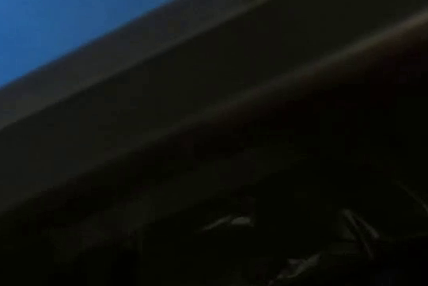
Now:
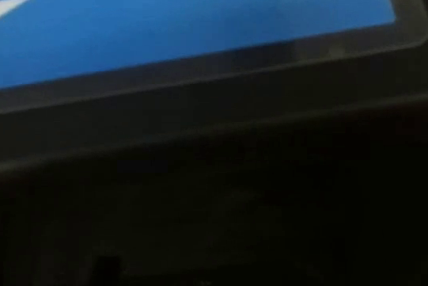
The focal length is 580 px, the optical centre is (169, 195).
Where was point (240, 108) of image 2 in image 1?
[152, 113]
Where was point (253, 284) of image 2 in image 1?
[303, 187]
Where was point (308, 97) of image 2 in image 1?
[242, 72]
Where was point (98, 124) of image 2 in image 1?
out of view
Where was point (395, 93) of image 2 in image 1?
[365, 30]
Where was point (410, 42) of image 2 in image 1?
out of view
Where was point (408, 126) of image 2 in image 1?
[399, 68]
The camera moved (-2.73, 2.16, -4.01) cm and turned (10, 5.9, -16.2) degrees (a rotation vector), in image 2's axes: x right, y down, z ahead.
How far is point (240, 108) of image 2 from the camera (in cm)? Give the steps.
Match in image 1: (152, 113)
Lens distortion: small
Without the rotation = (152, 113) rotated by (-10, -5.9, 16.2) degrees = (102, 203)
Parallax in x = 102 - 240 = -138 px
Pixels from centre = 102 - 169 = -67 px
Depth = (focal length × move right - pixels from centre × move ahead) / parallax = (580 × (-2.73) - (-67) × (-4.01)) / (-138) = (-1583.4 - 268.67) / (-138) = -1852.07 / (-138) = 13.4 cm
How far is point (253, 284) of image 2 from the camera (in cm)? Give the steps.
Match in image 1: (303, 187)
Lens distortion: small
Without the rotation = (303, 187) rotated by (-10, -5.9, 16.2) degrees = (226, 317)
Parallax in y = 317 - 284 = 33 px
Pixels from centre = 317 - 195 = 122 px
Depth = (focal length × move down - pixels from centre × move ahead) / parallax = (580 × 2.16 - 122 × (-4.01)) / 33 = (1252.8 - (-489.22)) / 33 = 1742.02 / 33 = 52.8 cm
